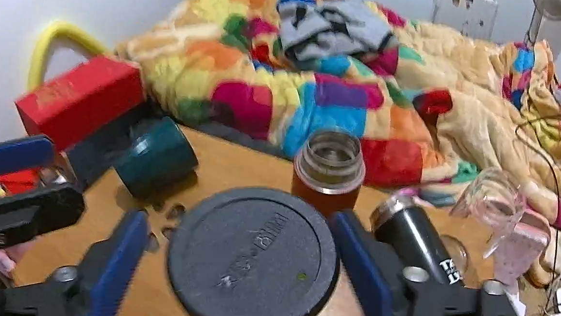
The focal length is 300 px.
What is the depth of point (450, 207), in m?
0.439
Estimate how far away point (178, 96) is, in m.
0.636
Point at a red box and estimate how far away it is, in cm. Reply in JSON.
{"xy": [71, 106], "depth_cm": 52.5}
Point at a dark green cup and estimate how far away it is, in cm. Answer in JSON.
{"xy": [159, 158], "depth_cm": 33.0}
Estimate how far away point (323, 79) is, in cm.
59.0
